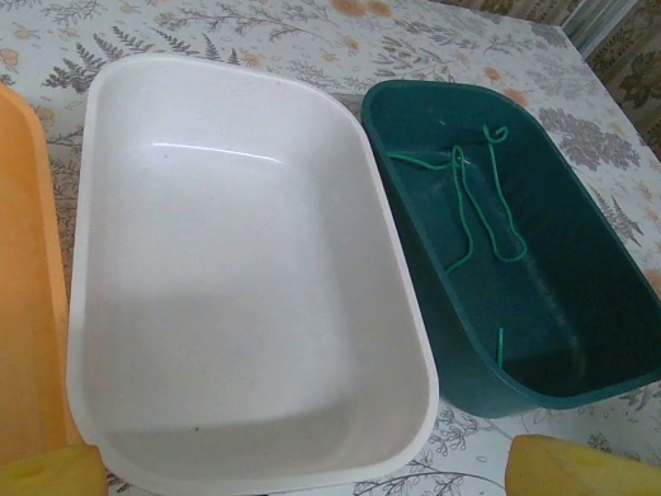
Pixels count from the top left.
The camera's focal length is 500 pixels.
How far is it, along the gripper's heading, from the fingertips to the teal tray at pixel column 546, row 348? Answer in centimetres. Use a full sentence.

Ignoring sideways offset, the teal tray at pixel column 546, row 348 is ahead of the fingertips along the approach axis by 22.9 cm.

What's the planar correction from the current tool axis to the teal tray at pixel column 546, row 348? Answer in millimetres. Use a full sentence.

To center the teal tray at pixel column 546, row 348 on the tool axis, the gripper moves 177 mm to the right and 123 mm down.

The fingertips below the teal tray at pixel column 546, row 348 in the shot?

Yes.

